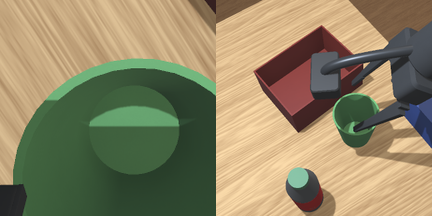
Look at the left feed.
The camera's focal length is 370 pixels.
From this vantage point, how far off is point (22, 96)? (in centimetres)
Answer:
About 20.9 cm.
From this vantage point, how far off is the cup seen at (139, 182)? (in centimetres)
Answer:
About 19.8 cm.
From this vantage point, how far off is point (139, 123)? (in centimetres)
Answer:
About 20.3 cm.
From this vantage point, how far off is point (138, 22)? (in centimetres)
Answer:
About 20.0 cm.
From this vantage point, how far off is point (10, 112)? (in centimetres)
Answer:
About 21.0 cm.
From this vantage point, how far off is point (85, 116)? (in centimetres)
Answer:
About 18.8 cm.
